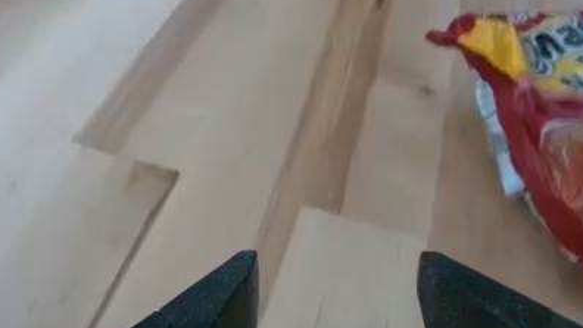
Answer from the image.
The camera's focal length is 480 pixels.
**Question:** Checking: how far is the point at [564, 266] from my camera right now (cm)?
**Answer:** 14.9 cm

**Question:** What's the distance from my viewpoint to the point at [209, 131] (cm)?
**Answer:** 17.8 cm

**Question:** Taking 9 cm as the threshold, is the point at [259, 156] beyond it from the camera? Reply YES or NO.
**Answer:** YES

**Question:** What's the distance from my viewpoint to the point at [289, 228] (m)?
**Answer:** 0.153 m

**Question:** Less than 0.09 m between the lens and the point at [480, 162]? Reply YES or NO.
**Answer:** NO

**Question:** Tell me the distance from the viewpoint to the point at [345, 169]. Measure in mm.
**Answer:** 170 mm

